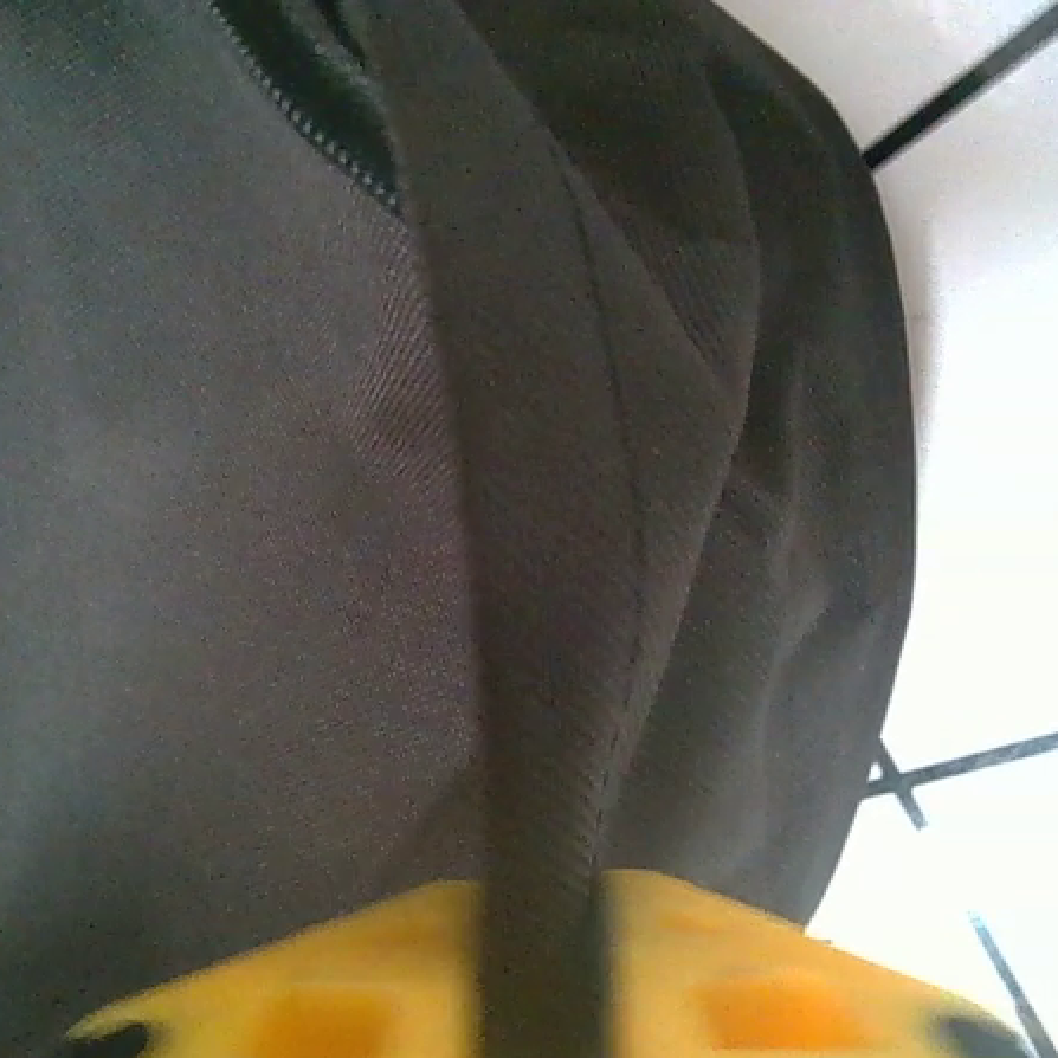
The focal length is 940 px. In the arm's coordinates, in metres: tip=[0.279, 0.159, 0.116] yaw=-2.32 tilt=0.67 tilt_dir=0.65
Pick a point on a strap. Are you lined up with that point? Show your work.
Strap: at (500, 474)
Where the gripper would land, going straight down: (874, 618)
Gap right in the image: about -0.006 m
Gap up in the image: about 0.045 m
Image right, in the arm's axes = (cos(yaw), sin(yaw)) = (cos(-2.32), sin(-2.32)) = (-0.681, -0.732)
Image up, in the arm's axes = (-sin(yaw), cos(yaw)) = (0.732, -0.681)
Move = gap right * image right + gap up * image up = -0.006 * (-0.681, -0.732) + 0.045 * (0.732, -0.681) = (0.037, -0.026) m
Goal = tip + move = (0.279, 0.159) + (0.037, -0.026) = (0.316, 0.133) m
Distance to move = sqrt(0.037^2 + (-0.026)^2) = 0.045 m
Lined up (within 0.02 m)? 0.045 >= 0.02, so no
